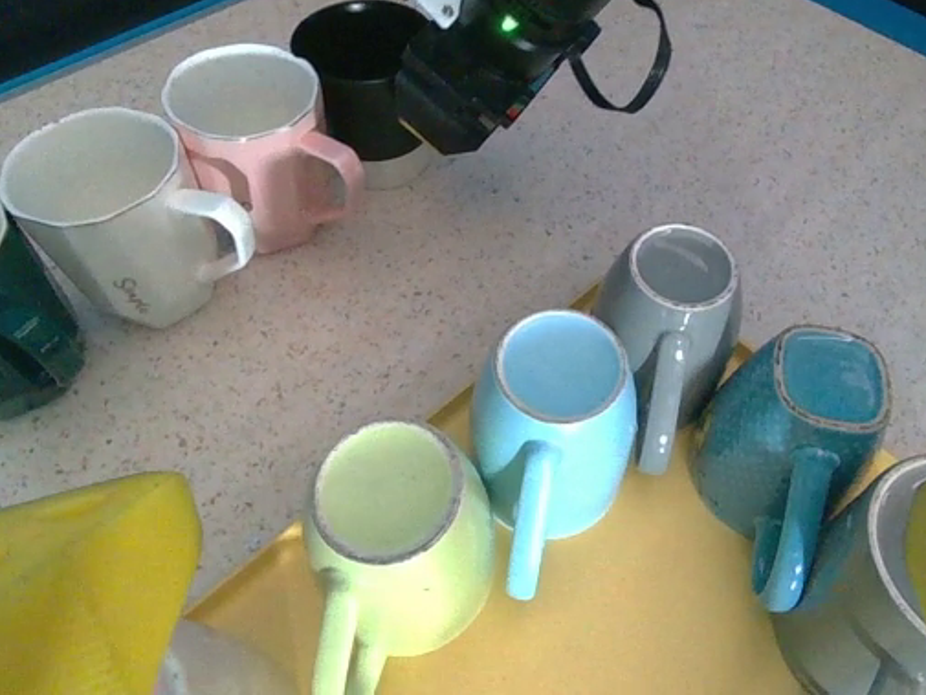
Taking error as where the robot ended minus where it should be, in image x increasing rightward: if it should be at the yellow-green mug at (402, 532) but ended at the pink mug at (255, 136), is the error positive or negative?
Negative.
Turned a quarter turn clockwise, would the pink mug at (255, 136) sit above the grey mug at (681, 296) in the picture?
Yes.
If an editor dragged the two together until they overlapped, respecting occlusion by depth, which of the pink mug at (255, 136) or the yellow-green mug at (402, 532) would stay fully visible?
The yellow-green mug.
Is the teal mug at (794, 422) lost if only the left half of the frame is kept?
Yes.
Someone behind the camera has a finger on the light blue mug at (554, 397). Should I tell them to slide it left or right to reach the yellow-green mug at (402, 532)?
Left.
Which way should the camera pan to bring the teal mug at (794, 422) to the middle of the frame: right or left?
Right.
